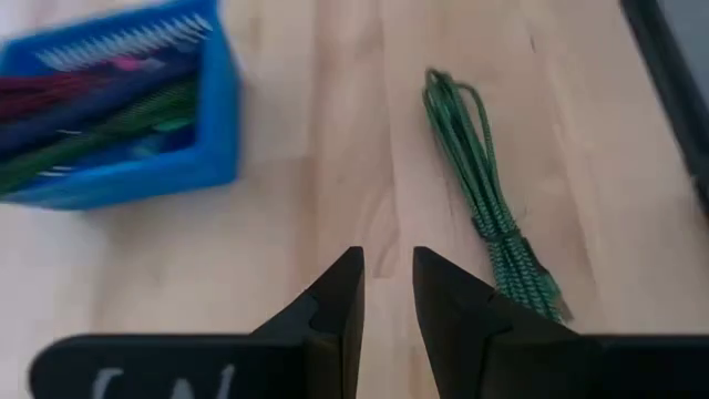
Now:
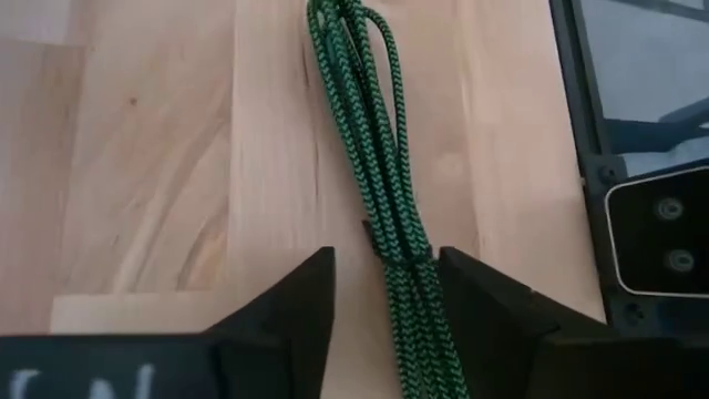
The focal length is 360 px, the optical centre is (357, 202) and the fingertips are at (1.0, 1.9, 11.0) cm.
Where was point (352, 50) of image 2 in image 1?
[453, 111]
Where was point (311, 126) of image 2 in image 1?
[444, 176]
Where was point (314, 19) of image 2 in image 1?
[427, 99]
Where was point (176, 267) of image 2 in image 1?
[373, 265]
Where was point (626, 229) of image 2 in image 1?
out of view
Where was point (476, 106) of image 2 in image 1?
[571, 139]
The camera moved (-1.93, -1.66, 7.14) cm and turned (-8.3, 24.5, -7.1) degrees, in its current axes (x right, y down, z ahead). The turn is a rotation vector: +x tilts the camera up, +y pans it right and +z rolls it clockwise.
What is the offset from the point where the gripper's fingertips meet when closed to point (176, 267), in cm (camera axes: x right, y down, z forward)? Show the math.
Match in image 1: (373, 265)
Lens distortion: small
Corrected for the turn = (373, 265) rotated by (8.3, -24.5, 7.1) degrees = (208, 206)
Disparity in y = 206 - 267 = -61 px
Pixels from centre = 206 - 202 = 4 px
Depth = (focal length * move down - pixels from centre * move ahead) / disparity = (360 * (-1.66) - 4 * 7.14) / (-61) = (-597.6 - 28.56) / (-61) = -626.16 / (-61) = 10.3 cm
Right of the camera = (x - centre x) * depth / focal length = (176 - 357) * 10.3 / 360 = -5.2 cm
Down from the camera = (y - centre y) * depth / focal length = (267 - 202) * 10.3 / 360 = 1.9 cm
Offset = (right, down, depth) - fingertips = (-5.2, 1.9, 10.3) - (1.0, 1.9, 11.0) = (-6.2, 0.0, -0.7) cm
Between the fingers? no
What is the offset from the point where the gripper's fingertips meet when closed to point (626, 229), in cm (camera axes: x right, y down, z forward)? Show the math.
Match in image 1: out of view, so can't triangulate
Depth by eye ≈ 13.9 cm
Right of the camera = (x - centre x) * depth / focal length = (626 - 357) * 13.9 / 360 = 10.4 cm
Down from the camera = (y - centre y) * depth / focal length = (229 - 202) * 13.9 / 360 = 1.0 cm
Offset = (right, down, depth) - fingertips = (10.4, 1.0, 13.9) - (1.0, 1.9, 11.0) = (9.4, -0.9, 2.9) cm
Between the fingers? no
